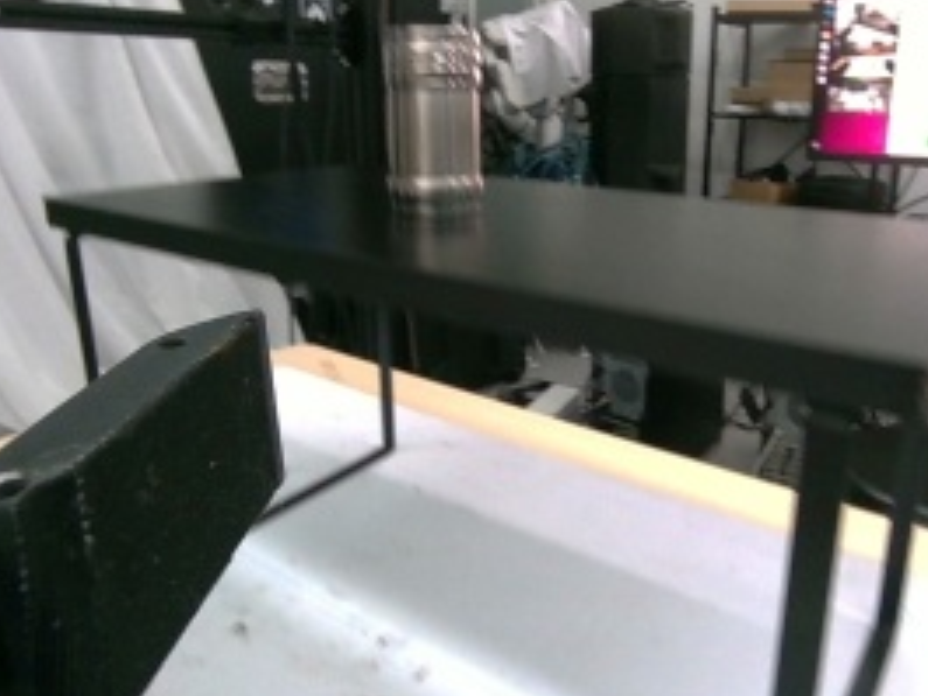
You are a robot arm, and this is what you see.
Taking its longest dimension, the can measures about 6.9cm.
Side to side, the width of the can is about 3.9cm.
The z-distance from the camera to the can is 32.1cm.
